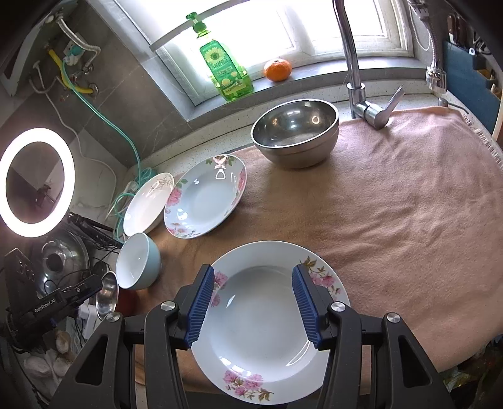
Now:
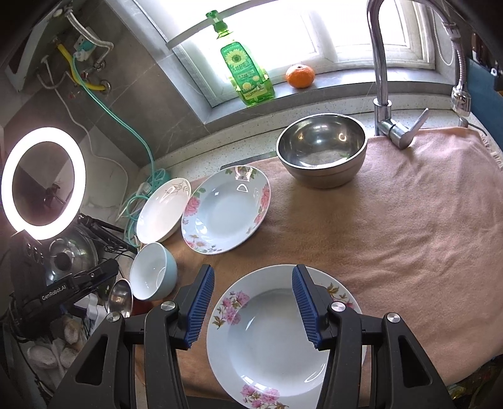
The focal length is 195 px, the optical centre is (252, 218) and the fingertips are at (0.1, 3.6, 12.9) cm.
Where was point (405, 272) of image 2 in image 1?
[388, 244]
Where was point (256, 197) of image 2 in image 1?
[234, 183]
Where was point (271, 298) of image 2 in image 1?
[249, 276]
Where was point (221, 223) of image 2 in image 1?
[201, 210]
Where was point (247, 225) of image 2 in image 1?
[225, 209]
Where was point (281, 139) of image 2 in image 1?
[256, 125]
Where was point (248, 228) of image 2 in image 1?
[226, 211]
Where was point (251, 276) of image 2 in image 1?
[228, 255]
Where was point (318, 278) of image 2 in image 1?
[295, 252]
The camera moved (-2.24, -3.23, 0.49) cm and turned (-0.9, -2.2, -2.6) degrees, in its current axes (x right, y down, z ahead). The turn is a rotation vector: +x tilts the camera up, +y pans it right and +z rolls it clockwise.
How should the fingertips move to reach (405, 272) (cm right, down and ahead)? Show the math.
Same point in image 1: (388, 244)
Lens distortion: too large to triangulate
Depth ≈ 18.4 cm
Right of the camera ≈ 19.5 cm
Down from the camera ≈ 6.9 cm
From the fingertips = (right, down, depth) - fingertips = (19.5, 6.9, 18.4) - (0.1, 3.6, 12.9) = (19.4, 3.3, 5.5) cm
Between the fingers? no
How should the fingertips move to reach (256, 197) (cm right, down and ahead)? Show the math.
Same point in image 1: (234, 183)
Lens distortion: small
With the camera's turn undone = (234, 183) rotated by (0.9, 2.2, 2.6) degrees = (243, 179)
Parallax in y = 179 - 197 = -18 px
Pixels from centre = 179 - 218 = -39 px
Depth = (focal length × move down - pixels from centre × move ahead) / parallax = (195 × (-3.23) - (-39) × 0.49) / (-18) = (-629.85 - (-19.11)) / (-18) = -610.74 / (-18) = 33.9 cm
Right of the camera = (x - centre x) × depth / focal length = (256 - 252) × 33.9 / 195 = 0.7 cm
Down from the camera = (y - centre y) × depth / focal length = (197 - 218) × 33.9 / 195 = -3.7 cm
From the fingertips = (right, down, depth) - fingertips = (0.7, -3.7, 33.9) - (0.1, 3.6, 12.9) = (0.6, -7.3, 21.0) cm
Between the fingers? no
